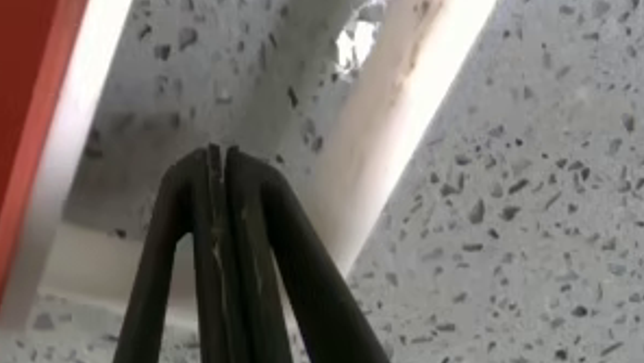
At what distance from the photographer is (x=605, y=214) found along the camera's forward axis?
0.165 metres

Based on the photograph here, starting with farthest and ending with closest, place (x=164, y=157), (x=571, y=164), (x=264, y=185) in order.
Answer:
1. (x=571, y=164)
2. (x=164, y=157)
3. (x=264, y=185)

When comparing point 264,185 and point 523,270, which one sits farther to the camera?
point 523,270

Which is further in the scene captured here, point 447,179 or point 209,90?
point 447,179

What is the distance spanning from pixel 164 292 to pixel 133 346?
1.4cm

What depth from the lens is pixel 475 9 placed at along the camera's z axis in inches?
5.24

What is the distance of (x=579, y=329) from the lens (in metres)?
0.177

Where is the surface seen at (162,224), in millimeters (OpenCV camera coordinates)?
(-26, 7, 111)

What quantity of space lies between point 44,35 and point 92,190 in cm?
3.2

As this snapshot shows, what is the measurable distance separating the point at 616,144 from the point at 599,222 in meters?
0.018

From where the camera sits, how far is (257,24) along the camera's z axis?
130 millimetres

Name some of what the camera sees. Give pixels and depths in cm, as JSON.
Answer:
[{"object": "handle bar", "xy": [436, 14], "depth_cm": 13.2}]

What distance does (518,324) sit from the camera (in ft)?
0.568

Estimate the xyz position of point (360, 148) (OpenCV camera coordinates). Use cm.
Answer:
(0.6, -0.6, 13.9)

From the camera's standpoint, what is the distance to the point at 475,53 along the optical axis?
143mm

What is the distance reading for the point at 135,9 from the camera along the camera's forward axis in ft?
0.406

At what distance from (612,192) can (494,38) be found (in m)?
0.045

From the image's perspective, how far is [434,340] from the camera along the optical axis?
0.557 feet
